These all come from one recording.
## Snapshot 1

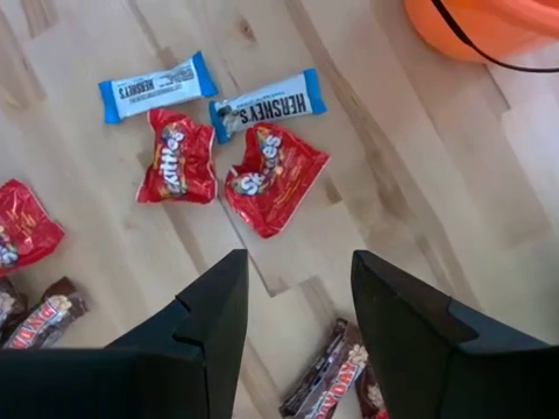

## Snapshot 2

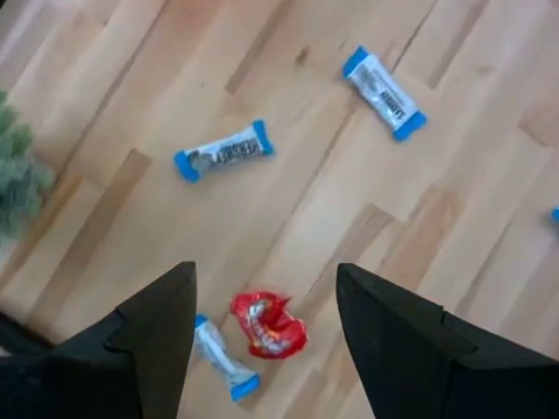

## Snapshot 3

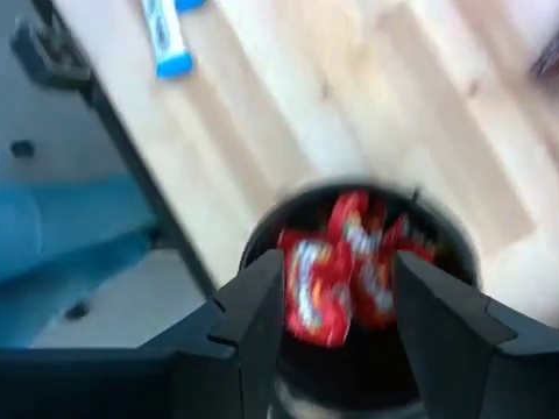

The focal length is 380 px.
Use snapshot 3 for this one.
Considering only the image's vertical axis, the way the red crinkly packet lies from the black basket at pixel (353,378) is up.
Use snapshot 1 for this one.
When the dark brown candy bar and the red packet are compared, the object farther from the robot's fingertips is the dark brown candy bar.
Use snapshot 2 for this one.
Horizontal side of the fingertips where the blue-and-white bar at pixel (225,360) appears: left
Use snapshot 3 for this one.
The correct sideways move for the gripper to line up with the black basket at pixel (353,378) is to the right.
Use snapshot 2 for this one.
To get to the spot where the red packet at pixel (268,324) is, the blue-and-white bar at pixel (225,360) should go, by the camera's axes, 4.0 cm to the right, 3.2 cm up and 0.4 cm forward.
